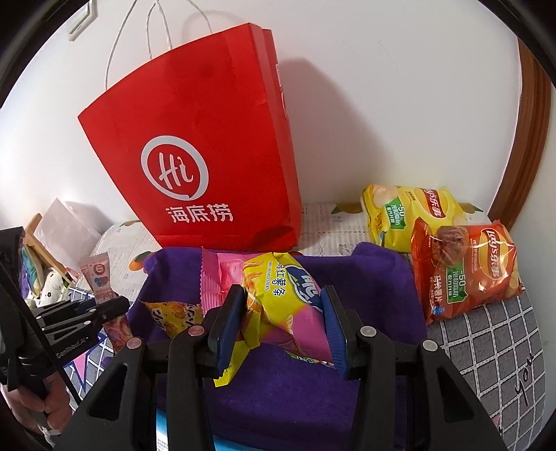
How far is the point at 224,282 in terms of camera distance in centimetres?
13.4

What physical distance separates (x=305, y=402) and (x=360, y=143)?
33.6 cm

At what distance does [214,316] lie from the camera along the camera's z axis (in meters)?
0.087

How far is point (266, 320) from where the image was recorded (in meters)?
0.101

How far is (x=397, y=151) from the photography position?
280 mm

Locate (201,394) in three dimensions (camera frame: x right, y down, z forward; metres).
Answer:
(-0.024, 0.048, 0.048)

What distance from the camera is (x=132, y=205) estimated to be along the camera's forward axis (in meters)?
0.246

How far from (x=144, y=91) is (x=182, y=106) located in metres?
0.046

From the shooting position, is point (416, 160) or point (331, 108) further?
point (416, 160)

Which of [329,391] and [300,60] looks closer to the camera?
[329,391]

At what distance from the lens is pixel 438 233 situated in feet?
0.637

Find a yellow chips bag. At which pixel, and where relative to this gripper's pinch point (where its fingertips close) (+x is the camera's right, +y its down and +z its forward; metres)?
[410, 211], offset (0.165, -0.068, 0.112)

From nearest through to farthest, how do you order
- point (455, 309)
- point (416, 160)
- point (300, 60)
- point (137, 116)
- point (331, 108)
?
point (137, 116)
point (455, 309)
point (300, 60)
point (331, 108)
point (416, 160)

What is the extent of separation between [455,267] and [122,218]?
648 mm

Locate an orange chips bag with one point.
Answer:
(465, 267)

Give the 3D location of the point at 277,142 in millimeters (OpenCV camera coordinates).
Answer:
(-4, -81, 174)

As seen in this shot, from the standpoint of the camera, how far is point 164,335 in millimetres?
224

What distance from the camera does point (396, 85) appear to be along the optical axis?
8.12 inches

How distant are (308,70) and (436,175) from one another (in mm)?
276

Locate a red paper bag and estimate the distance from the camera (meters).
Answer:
(208, 156), 0.181 meters
